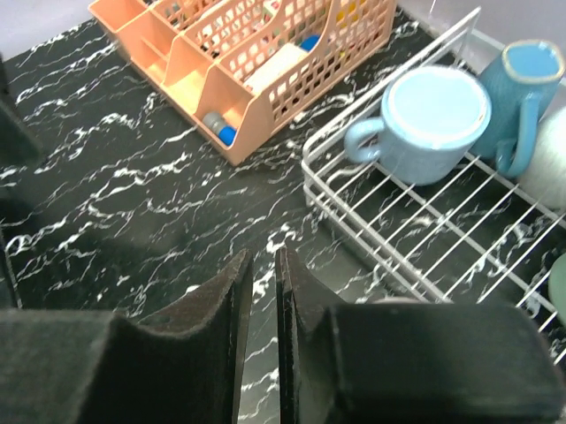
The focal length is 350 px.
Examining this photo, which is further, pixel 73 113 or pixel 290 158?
pixel 73 113

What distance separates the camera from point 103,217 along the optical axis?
477mm

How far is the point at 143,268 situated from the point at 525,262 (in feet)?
1.502

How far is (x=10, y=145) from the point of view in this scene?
0.279 m

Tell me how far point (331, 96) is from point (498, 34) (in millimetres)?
238

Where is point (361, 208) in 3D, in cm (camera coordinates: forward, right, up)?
(44.0, 9.8, 0.9)

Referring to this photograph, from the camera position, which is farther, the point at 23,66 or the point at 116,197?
the point at 23,66

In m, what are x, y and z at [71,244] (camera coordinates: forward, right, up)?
(0.467, -0.288, -0.039)

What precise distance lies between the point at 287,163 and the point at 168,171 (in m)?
0.170

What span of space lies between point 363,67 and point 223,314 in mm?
524

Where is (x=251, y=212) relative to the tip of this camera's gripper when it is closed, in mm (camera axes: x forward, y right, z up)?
(305, -34, 21)

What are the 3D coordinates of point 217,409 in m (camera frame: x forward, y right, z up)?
(0.082, -0.016, -0.046)

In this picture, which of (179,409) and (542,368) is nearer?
(542,368)

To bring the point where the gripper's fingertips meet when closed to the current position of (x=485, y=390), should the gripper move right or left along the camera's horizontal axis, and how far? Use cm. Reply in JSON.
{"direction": "right", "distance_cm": 2.5}

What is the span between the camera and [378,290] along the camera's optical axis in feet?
1.310

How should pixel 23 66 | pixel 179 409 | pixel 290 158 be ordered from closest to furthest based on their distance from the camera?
pixel 179 409
pixel 290 158
pixel 23 66

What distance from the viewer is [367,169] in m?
0.457

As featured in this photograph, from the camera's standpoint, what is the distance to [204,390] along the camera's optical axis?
0.068 meters

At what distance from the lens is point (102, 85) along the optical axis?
1.887 feet

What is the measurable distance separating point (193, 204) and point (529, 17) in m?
0.486

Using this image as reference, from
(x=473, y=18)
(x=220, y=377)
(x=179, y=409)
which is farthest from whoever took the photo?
(x=473, y=18)

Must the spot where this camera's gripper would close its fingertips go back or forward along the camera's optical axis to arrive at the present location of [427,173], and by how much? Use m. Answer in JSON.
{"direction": "forward", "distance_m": 0.216}

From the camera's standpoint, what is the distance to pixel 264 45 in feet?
1.588

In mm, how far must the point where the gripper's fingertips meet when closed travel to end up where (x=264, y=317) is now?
272

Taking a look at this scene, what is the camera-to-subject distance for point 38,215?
490mm

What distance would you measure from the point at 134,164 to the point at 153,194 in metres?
0.062

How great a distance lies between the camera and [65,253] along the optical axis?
0.462 m
